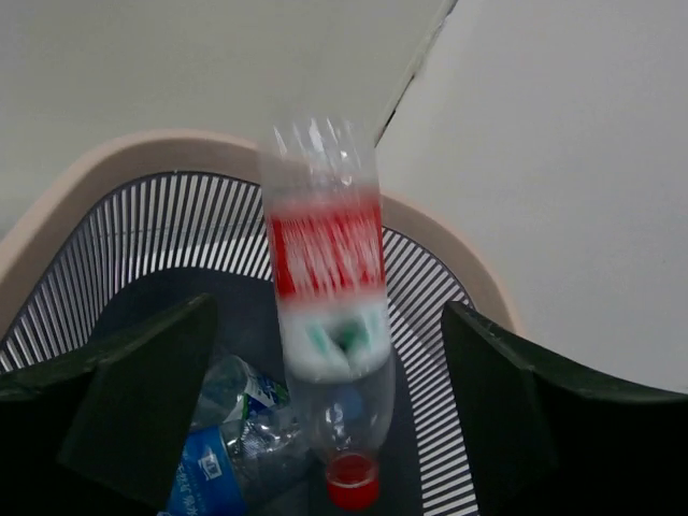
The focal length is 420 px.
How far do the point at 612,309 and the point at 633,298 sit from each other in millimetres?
24

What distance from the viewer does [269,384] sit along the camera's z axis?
0.37 metres

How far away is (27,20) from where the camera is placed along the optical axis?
32.9cm

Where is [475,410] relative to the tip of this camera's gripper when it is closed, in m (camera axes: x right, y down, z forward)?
(0.041, 0.023, -0.037)

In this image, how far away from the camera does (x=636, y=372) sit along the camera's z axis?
43.8 cm

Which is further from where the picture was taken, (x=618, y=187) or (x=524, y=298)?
(x=524, y=298)

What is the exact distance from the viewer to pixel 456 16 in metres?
0.53

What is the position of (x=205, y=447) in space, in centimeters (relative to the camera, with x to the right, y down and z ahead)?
(-9.9, 13.3, 30.1)

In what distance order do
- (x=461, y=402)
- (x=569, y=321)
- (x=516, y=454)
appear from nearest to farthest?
(x=516, y=454)
(x=461, y=402)
(x=569, y=321)

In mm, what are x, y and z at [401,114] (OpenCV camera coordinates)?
(86, -221, 633)

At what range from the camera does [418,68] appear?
595mm

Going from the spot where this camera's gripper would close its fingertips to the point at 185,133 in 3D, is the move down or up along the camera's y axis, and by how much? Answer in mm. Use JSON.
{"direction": "up", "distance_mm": 86}

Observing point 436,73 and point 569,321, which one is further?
point 436,73

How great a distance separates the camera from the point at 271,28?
0.44 m

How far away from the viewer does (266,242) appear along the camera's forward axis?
30.3 centimetres

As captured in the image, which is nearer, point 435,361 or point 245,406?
point 435,361

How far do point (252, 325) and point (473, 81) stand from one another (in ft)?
1.35

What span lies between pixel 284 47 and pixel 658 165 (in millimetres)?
399

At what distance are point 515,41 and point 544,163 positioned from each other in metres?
0.14

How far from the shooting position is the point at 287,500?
328mm

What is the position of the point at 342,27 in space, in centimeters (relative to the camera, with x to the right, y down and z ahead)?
(-0.2, -27.1, 48.4)

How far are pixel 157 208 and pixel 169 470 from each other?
0.555 feet

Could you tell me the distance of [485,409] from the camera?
4.12 inches

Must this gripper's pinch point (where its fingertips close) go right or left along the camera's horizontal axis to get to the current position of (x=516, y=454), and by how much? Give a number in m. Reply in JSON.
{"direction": "right", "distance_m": 0.041}

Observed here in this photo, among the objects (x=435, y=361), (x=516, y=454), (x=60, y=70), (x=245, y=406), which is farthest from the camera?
(x=60, y=70)

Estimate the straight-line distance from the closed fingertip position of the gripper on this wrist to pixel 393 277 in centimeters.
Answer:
17.2

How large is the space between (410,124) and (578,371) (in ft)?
1.92
